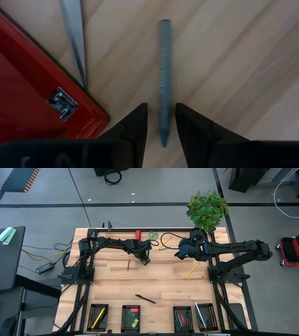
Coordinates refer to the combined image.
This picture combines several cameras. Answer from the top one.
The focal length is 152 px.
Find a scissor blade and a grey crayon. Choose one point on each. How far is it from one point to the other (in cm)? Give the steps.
Scissor blade: at (75, 37), depth ~ 10.3 cm
Grey crayon: at (163, 70), depth ~ 10.5 cm
Gap across the image ~ 6.4 cm
Depth gap = 10.5 - 10.3 = 0.2 cm
Total distance = sqrt(gap across the image**2 + depth gap**2) = sqrt(6.4**2 + 0.2**2) = 6.4 cm
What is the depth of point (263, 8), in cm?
10.3
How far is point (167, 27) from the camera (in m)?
0.10
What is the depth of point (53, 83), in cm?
9.4
